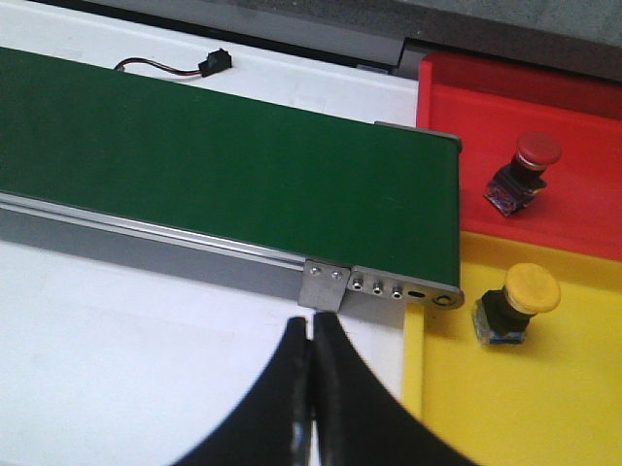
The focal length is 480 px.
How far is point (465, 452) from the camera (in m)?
0.332
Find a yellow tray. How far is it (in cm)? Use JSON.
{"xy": [536, 402], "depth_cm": 35.7}
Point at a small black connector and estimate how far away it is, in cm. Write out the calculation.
Pixel: (219, 60)
Opposite edges: (200, 68), (229, 56)
Size in the image = √((229 - 200)² + (68 - 56)²) = 31 px
True size ≈ 3.7 cm
Depth = focal length · true size / size in the image = 480 · 3.7 / 31 = 57.3 cm
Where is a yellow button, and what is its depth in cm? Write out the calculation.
Pixel: (532, 288)
Opposite edges: (505, 288), (559, 288)
Size in the image = 559 - 505 = 54 px
True size ≈ 3.6 cm
Depth = focal length · true size / size in the image = 480 · 3.6 / 54 = 32.0 cm
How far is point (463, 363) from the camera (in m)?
0.371
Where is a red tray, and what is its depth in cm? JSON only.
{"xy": [484, 101], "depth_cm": 56.3}
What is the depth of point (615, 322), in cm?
40.4
